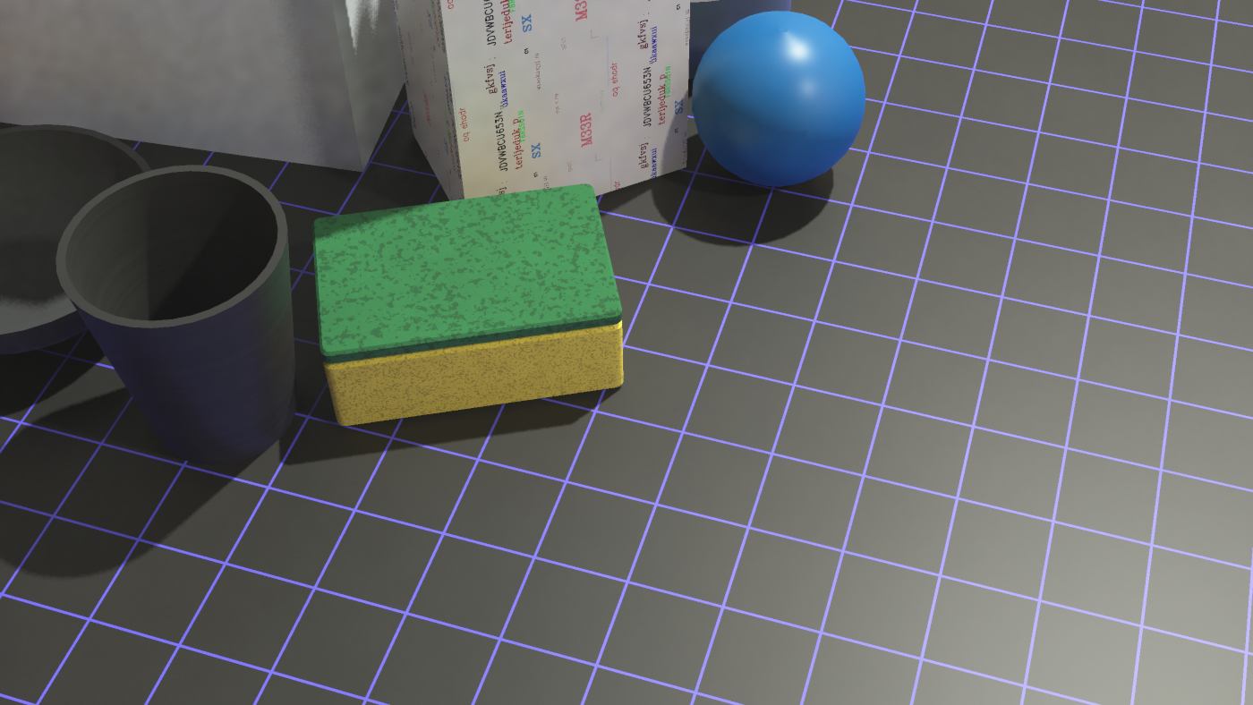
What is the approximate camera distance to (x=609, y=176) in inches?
24.91

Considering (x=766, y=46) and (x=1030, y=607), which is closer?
(x=1030, y=607)

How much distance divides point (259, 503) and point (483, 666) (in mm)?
102

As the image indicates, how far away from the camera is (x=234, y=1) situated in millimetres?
595

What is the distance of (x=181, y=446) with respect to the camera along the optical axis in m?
0.55

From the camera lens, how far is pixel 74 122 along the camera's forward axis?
2.173 feet

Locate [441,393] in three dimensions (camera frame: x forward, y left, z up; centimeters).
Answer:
(55.7, 6.4, -1.4)

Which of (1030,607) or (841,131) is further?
(841,131)

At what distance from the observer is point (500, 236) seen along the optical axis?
567 mm

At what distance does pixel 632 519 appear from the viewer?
53.7 cm

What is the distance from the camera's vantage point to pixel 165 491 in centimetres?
54.7

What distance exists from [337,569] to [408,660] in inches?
1.69

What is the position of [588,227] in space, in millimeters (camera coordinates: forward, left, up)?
(570, 14, 44)

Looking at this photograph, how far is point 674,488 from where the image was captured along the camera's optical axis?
1.788ft

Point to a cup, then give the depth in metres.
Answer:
(184,268), 0.554 metres

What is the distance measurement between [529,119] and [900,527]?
7.93 inches

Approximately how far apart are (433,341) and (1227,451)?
274 millimetres

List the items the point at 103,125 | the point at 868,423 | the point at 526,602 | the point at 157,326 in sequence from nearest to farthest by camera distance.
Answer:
the point at 157,326 < the point at 526,602 < the point at 868,423 < the point at 103,125
